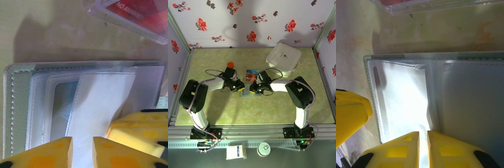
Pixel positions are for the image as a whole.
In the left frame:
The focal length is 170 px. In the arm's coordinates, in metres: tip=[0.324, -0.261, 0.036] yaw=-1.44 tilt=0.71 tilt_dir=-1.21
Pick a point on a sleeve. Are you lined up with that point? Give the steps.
Sleeve: pixel (98, 103)
Where the gripper would land, going straight down: (67, 122)
Error right in the picture ≈ 0.025 m
Error up in the picture ≈ 0.006 m
Picture right, in the arm's axes = (cos(yaw), sin(yaw)) = (cos(-1.44), sin(-1.44)) = (0.130, -0.991)
Picture up, in the arm's axes = (-sin(yaw), cos(yaw)) = (0.991, 0.130)
Move = error right × picture right + error up × picture up = 0.025 × (0.130, -0.991) + 0.006 × (0.991, 0.130) = (0.009, -0.024) m
Target = tip + move = (0.324, -0.261) + (0.009, -0.024) = (0.333, -0.285) m
Length of the move = √(0.009² + (-0.024)²) = 0.026 m
Lined up (within 0.02 m)? 0.026 ≥ 0.02, so no
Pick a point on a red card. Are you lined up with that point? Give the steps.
Red card: pixel (137, 5)
Where the gripper would land, going straight down: (67, 122)
Error right in the picture ≈ 0.042 m
Error up in the picture ≈ 0.068 m
Picture right, in the arm's axes = (cos(yaw), sin(yaw)) = (cos(-1.44), sin(-1.44)) = (0.130, -0.991)
Picture up, in the arm's axes = (-sin(yaw), cos(yaw)) = (0.991, 0.130)
Move = error right × picture right + error up × picture up = 0.042 × (0.130, -0.991) + 0.068 × (0.991, 0.130) = (0.073, -0.033) m
Target = tip + move = (0.324, -0.261) + (0.073, -0.033) = (0.397, -0.294) m
Length of the move = √(0.073² + (-0.033)²) = 0.080 m
Lined up (within 0.02 m)? 0.080 ≥ 0.02, so no
